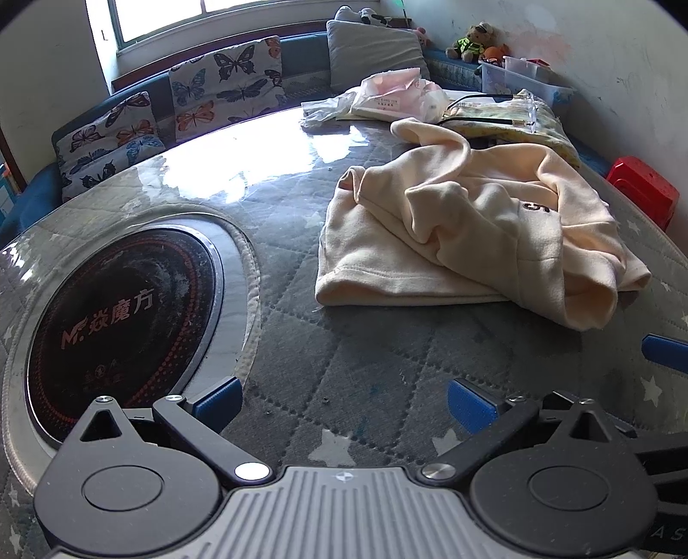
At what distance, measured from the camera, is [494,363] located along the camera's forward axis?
0.17 meters

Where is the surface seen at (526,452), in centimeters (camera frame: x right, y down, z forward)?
(4.2, 3.5, 6.0)

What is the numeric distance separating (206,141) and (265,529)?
20.40 inches

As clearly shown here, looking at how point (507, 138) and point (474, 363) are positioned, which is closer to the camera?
point (474, 363)

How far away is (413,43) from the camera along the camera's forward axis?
1456 millimetres

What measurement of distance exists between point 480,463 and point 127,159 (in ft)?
5.59

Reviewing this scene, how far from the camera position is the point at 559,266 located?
16.4cm

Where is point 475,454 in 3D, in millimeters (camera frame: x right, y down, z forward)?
(31, 36, 66)

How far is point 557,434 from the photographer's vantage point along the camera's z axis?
2.62 inches

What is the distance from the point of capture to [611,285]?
15.2 centimetres

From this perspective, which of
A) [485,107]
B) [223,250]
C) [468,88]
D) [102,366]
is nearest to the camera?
[102,366]

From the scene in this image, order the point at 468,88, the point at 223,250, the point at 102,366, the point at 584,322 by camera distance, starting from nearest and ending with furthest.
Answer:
1. the point at 584,322
2. the point at 102,366
3. the point at 223,250
4. the point at 468,88

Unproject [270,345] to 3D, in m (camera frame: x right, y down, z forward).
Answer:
(-0.046, 0.027, 0.192)

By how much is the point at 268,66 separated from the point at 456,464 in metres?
1.85

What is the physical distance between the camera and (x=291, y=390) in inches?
6.83

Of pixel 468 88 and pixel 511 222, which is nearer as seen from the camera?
pixel 511 222

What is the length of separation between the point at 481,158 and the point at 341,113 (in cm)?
21.9

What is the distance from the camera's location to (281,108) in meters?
1.43

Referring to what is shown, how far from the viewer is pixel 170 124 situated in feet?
4.30

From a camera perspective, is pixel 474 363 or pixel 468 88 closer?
pixel 474 363

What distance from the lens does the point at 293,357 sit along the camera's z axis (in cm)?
18.6

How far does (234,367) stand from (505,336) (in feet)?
0.56

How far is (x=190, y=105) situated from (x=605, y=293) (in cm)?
178.4
